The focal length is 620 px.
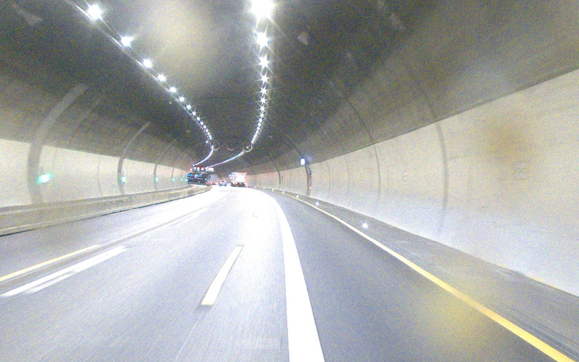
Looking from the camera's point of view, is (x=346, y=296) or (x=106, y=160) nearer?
(x=346, y=296)

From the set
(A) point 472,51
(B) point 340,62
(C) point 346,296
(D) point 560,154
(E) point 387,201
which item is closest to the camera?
(C) point 346,296

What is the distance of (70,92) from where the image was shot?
31.6 m

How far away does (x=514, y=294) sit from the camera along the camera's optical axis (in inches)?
319

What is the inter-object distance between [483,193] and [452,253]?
4.58 ft

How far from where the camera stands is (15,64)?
24361mm

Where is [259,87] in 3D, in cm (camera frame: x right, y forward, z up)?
(-207, 4208, 606)

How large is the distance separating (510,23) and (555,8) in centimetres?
135

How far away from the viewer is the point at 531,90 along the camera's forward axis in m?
9.99

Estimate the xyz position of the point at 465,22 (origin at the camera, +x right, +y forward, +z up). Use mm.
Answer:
(3202, 11131, 2745)

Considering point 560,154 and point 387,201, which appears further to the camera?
point 387,201

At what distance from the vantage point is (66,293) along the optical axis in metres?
8.40

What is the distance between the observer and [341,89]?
2547 centimetres

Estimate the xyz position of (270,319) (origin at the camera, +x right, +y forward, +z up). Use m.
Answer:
(-0.22, 6.95, -1.49)

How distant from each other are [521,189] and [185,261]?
6.32m

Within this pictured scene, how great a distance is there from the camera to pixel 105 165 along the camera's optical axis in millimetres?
47048

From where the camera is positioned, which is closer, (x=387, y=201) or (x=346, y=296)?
(x=346, y=296)

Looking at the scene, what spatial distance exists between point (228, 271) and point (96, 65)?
75.6 feet

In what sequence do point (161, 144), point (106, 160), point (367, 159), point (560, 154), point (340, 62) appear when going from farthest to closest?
1. point (161, 144)
2. point (106, 160)
3. point (367, 159)
4. point (340, 62)
5. point (560, 154)

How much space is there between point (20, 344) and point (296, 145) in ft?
180

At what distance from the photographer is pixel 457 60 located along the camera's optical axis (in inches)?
492

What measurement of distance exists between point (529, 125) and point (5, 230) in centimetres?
1284

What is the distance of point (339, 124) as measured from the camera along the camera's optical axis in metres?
32.1
